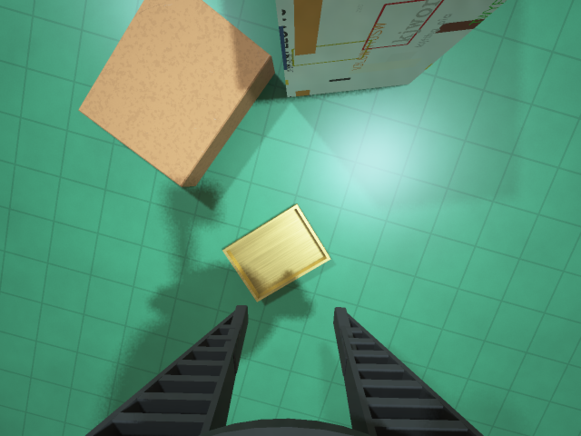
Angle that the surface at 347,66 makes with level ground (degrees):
90
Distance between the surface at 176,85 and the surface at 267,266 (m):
0.146
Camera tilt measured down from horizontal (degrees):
82
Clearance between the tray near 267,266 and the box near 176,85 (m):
0.055
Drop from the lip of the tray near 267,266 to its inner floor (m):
0.008
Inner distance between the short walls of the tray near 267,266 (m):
0.065
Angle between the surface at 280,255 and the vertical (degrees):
90
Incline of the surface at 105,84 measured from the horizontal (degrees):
0
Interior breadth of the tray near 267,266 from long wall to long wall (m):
0.047
